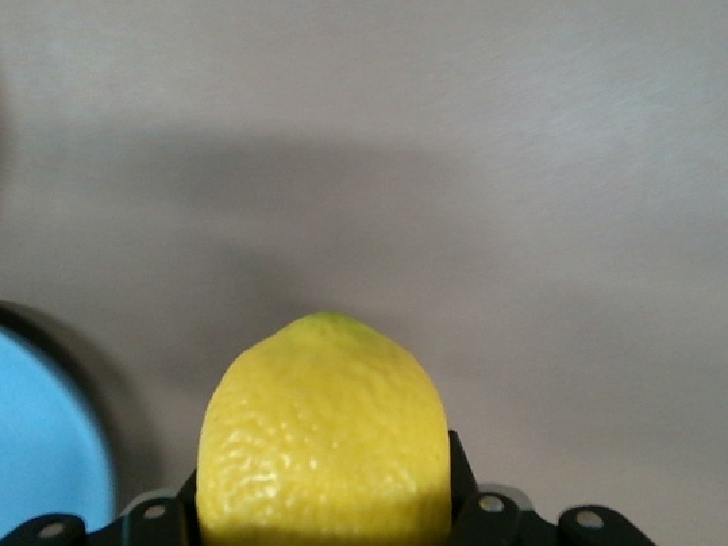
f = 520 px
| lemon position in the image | x=326, y=453 |
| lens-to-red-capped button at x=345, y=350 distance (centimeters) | red-capped button not visible |
